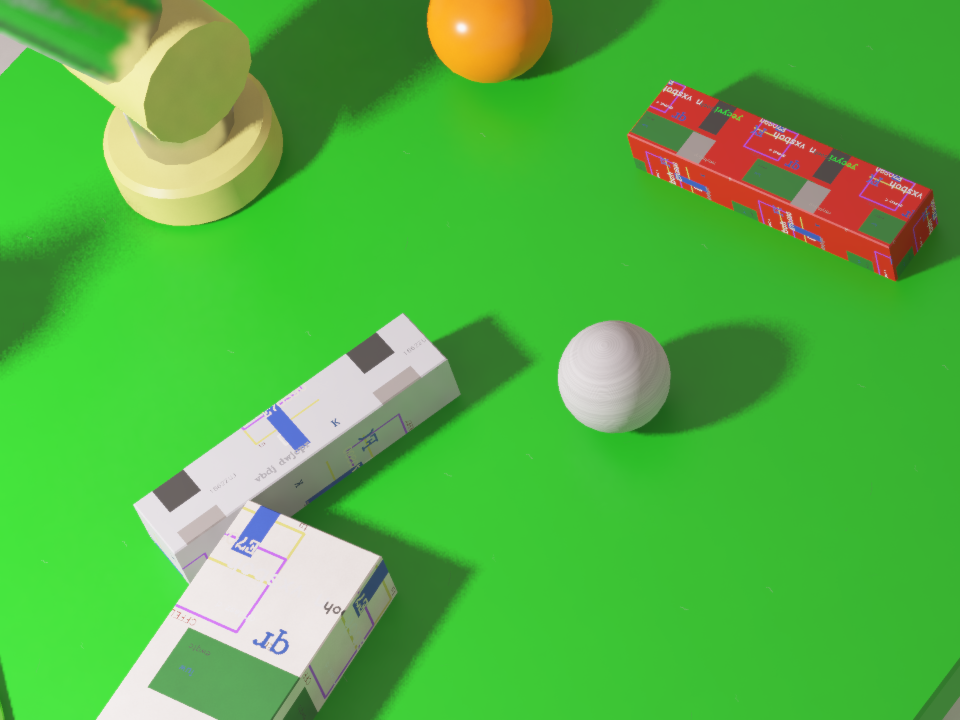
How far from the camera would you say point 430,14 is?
7.058 ft

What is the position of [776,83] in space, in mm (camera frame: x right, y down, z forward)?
(176, -164, 2133)

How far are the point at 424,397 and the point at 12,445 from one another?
0.253m

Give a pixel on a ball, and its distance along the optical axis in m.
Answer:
(614,376), 1.967 m

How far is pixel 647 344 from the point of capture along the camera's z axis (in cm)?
198.0

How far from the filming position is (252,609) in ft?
6.402

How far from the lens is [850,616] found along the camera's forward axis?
1.917 meters

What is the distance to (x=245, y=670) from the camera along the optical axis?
1930 millimetres

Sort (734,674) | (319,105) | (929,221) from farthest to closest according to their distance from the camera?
(319,105), (929,221), (734,674)

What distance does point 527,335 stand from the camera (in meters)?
2.067

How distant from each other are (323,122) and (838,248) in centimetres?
34.3

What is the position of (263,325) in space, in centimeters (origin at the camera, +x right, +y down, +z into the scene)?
(-12.7, -2.0, 211.1)

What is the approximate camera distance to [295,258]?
84.04 inches

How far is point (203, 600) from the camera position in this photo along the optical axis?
1.961 m

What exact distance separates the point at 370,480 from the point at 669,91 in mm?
293

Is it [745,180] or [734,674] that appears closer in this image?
[734,674]

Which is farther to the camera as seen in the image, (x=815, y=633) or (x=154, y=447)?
(x=154, y=447)

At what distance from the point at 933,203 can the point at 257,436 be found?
404mm
